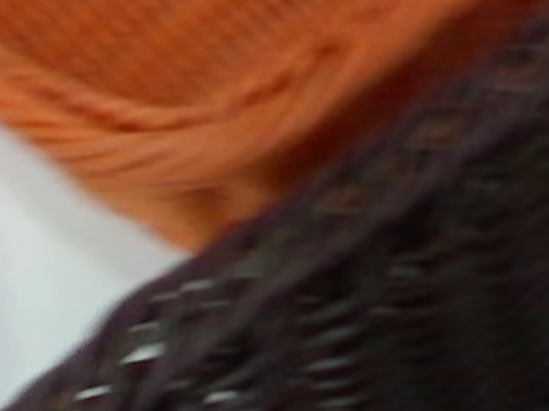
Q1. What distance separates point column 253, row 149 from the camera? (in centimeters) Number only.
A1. 20.2

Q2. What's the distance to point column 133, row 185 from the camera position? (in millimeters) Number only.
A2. 204

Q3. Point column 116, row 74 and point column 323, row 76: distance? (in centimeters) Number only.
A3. 12.5

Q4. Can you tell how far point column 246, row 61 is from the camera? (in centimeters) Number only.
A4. 32.2

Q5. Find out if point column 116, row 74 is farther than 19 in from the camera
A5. no

